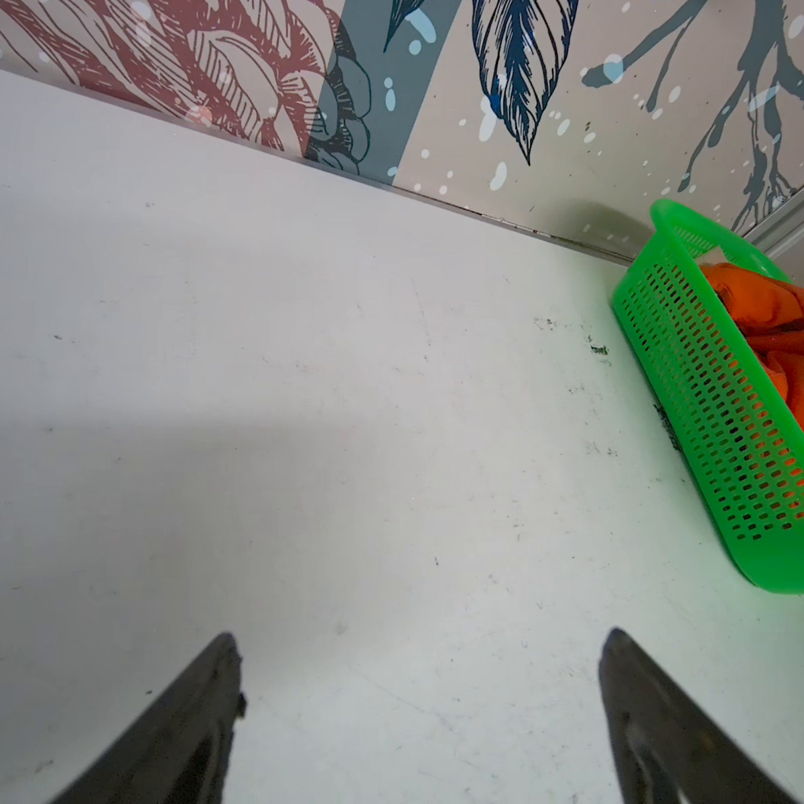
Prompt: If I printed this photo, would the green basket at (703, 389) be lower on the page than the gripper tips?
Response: no

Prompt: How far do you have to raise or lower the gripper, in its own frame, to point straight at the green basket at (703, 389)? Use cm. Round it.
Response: down 8 cm

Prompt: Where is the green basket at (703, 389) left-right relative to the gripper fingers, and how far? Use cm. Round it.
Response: right 25 cm

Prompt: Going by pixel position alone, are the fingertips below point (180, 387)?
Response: yes

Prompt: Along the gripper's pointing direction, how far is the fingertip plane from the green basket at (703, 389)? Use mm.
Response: 282 mm

